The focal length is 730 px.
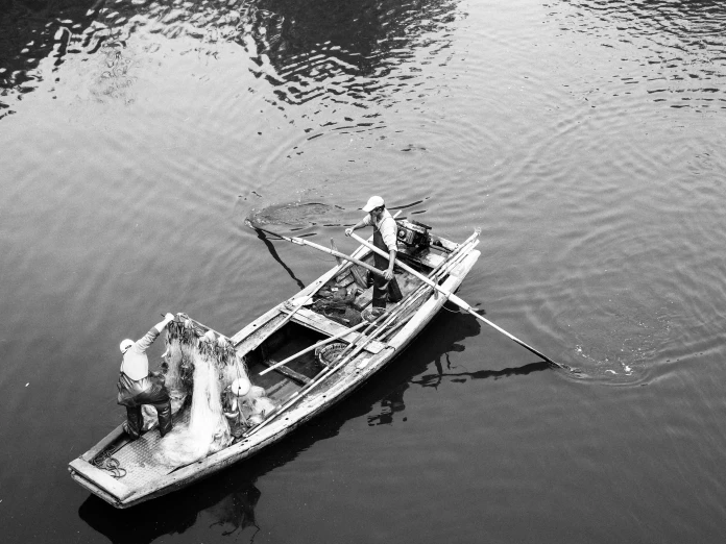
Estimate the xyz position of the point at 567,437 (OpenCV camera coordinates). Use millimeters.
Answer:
(2920, 2355, 10331)

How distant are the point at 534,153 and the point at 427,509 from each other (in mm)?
9480

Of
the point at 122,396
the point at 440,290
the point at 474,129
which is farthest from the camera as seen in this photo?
the point at 474,129

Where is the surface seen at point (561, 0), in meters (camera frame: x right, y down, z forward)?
(6.19, -8.46, 22.60)

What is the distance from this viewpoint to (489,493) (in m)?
9.61

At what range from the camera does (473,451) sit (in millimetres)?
10183

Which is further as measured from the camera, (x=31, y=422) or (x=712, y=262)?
(x=712, y=262)

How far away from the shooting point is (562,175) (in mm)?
15703

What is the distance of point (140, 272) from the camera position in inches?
534

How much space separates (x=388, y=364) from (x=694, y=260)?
242 inches

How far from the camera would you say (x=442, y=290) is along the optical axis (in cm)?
1139

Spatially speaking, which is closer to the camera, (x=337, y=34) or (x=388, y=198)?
(x=388, y=198)

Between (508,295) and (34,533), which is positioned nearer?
(34,533)

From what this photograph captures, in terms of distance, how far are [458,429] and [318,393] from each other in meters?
2.10

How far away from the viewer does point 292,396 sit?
10.4 metres

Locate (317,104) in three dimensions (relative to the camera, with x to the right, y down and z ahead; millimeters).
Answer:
(-1138, -4200, 18210)

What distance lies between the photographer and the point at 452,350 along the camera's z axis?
11997 mm

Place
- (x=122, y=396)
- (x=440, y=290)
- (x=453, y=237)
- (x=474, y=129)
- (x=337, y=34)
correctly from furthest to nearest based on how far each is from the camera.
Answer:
(x=337, y=34)
(x=474, y=129)
(x=453, y=237)
(x=440, y=290)
(x=122, y=396)

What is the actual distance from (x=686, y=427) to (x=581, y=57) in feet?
40.6

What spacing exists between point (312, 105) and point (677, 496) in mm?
12478

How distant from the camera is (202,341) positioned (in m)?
9.63

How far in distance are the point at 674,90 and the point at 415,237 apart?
9.62 metres

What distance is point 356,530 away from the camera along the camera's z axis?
9199 millimetres
